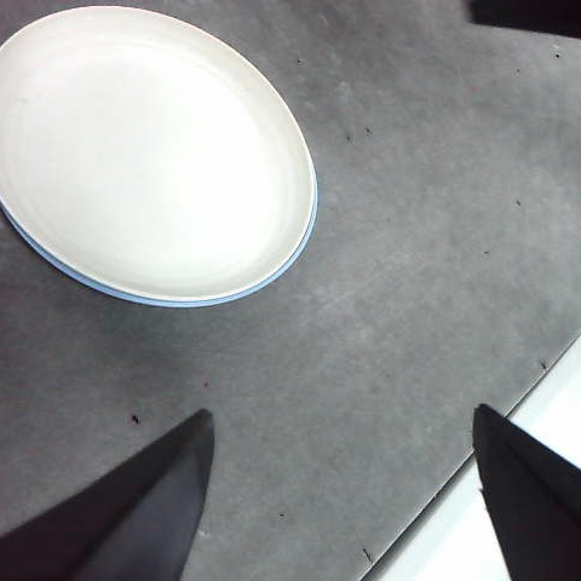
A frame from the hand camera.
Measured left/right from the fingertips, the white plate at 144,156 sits 133 millimetres to the left.
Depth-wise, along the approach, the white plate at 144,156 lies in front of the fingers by 266 millimetres.
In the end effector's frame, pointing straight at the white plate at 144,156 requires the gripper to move up.
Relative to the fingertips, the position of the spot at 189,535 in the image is lower.
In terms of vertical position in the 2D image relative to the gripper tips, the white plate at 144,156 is further up.
